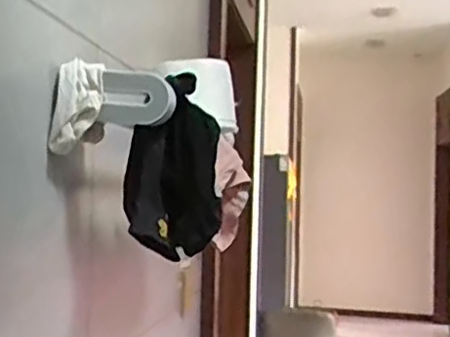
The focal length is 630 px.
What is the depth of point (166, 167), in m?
0.619
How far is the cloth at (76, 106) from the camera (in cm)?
62.0
